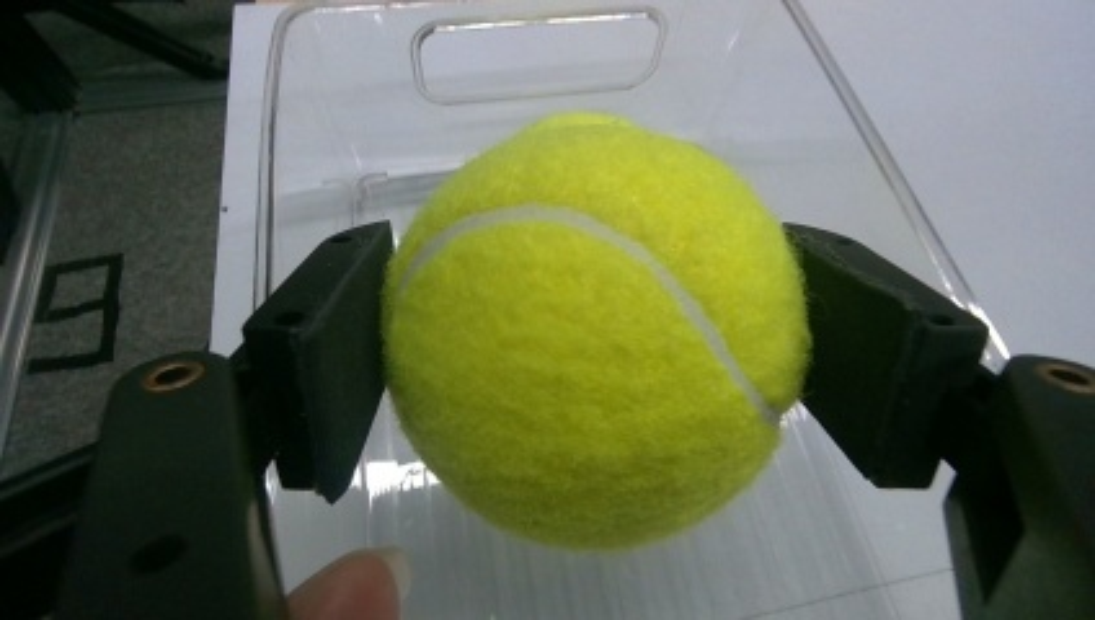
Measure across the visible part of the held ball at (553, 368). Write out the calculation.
True size ≈ 6.8 cm
Endpoints: (431, 471), (757, 199)
Size in pixels = √((757 - 431)² + (471 - 199)²) = 425 px
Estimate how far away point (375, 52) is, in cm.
18.3
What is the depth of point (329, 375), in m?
0.079
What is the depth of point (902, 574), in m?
0.171
